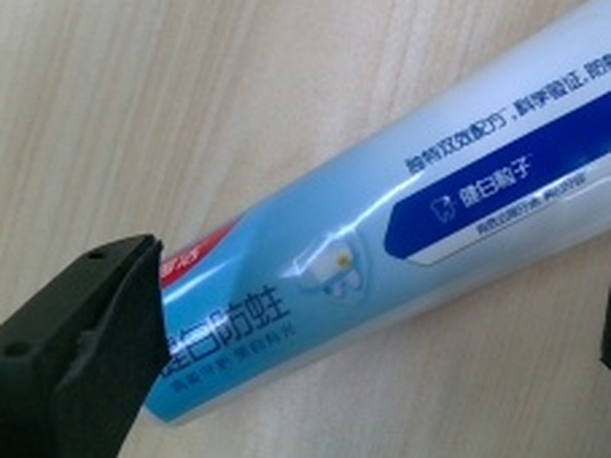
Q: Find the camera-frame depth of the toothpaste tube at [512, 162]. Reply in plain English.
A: The depth of the toothpaste tube at [512, 162] is 11.8 cm.
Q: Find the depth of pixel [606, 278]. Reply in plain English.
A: The depth of pixel [606, 278] is 14.1 cm.
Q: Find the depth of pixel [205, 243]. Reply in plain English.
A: The depth of pixel [205, 243] is 13.5 cm.
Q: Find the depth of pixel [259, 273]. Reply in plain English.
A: The depth of pixel [259, 273] is 12.7 cm.
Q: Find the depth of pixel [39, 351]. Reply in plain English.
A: The depth of pixel [39, 351] is 6.4 cm.
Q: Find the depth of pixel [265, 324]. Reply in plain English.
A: The depth of pixel [265, 324] is 12.8 cm.
